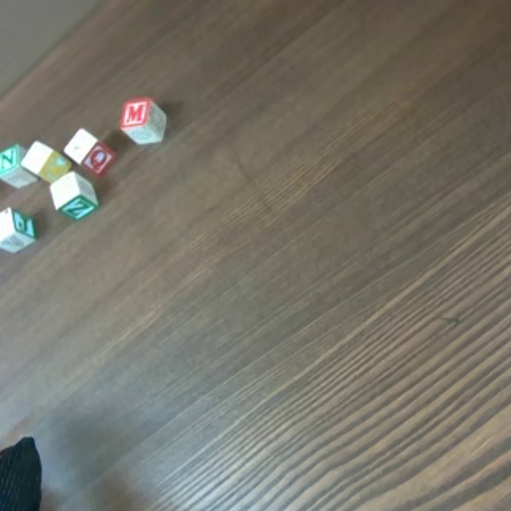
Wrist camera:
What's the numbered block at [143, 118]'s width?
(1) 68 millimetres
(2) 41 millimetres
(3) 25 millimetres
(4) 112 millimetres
2
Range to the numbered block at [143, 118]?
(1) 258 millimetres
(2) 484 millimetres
2
